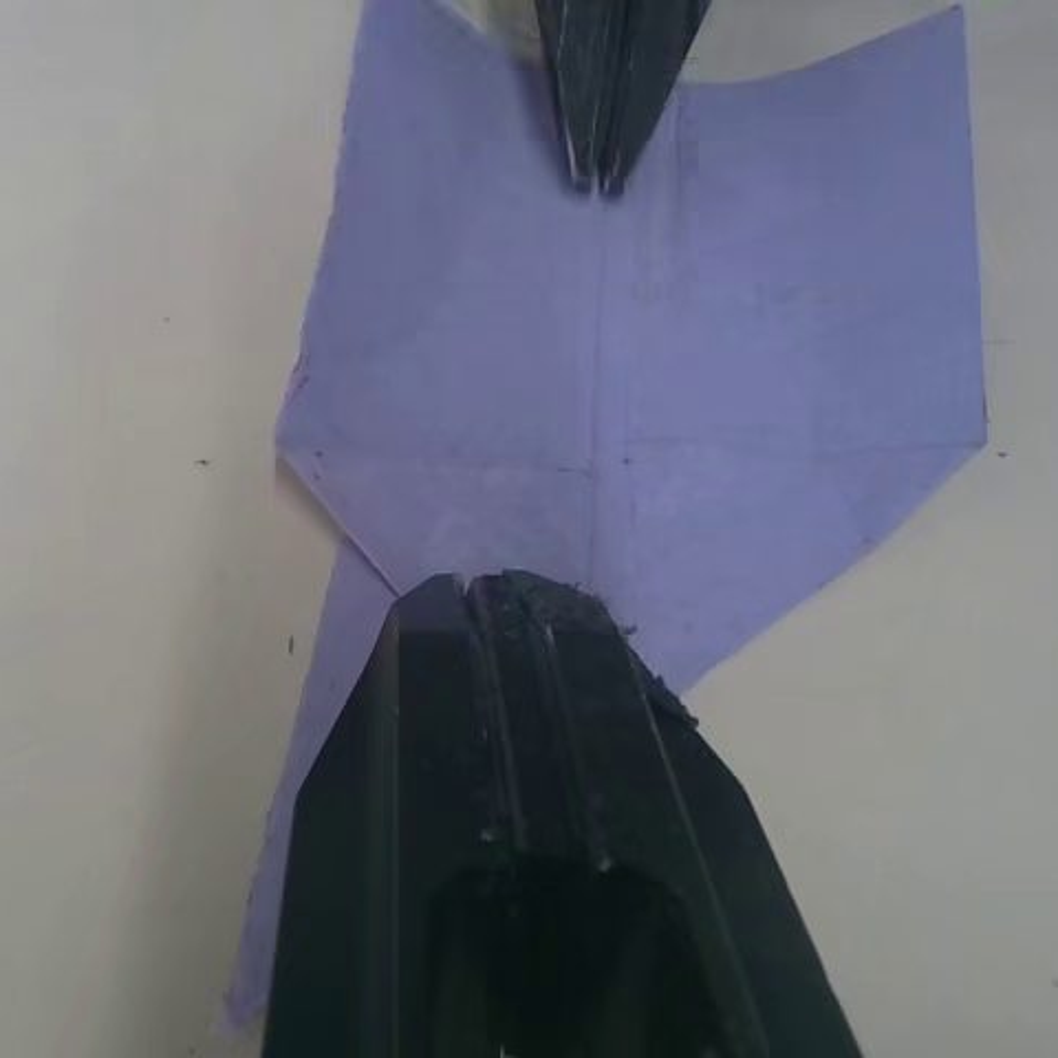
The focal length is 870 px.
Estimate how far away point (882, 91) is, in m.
0.138
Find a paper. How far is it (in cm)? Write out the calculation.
Location: (668, 397)
Endpoints: (313, 490), (877, 540)
Size in the image = sqrt((877 - 313)^2 + (540 - 490)^2) = 566 px
Physical size: about 6.9 cm
Depth = focal length * physical size / size in the image = 870 * 6.9 / 566 = 10.6 cm
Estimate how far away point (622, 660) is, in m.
0.069
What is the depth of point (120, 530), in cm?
11.6
